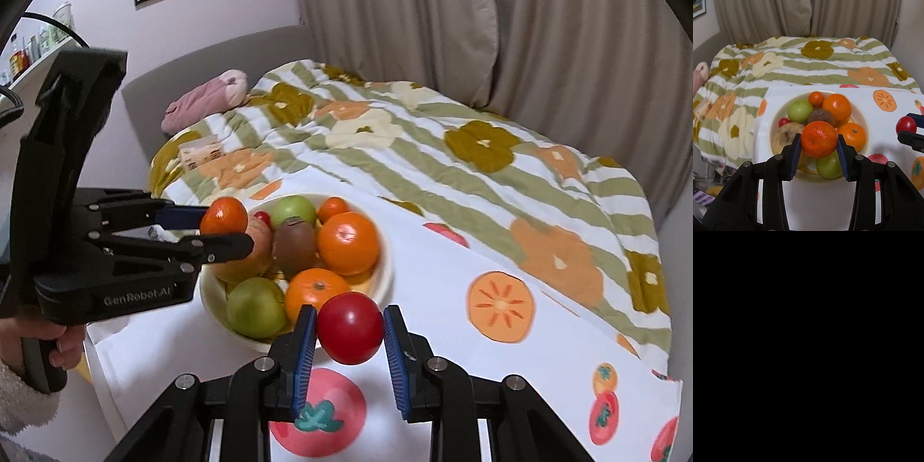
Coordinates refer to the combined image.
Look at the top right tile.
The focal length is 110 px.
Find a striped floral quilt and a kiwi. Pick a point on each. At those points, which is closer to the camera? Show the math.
Striped floral quilt: pixel (820, 67), depth ≈ 66.4 cm
Kiwi: pixel (821, 115), depth ≈ 17.7 cm
Compare the depths: 17.7 < 66.4
Closer to the camera: kiwi
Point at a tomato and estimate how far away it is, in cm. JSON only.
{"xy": [905, 124], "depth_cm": 10.5}
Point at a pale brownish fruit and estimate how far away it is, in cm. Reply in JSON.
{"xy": [786, 137], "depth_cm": 15.7}
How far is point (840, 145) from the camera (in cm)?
9.7
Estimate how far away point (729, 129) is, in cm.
41.2
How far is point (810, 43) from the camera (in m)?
0.810
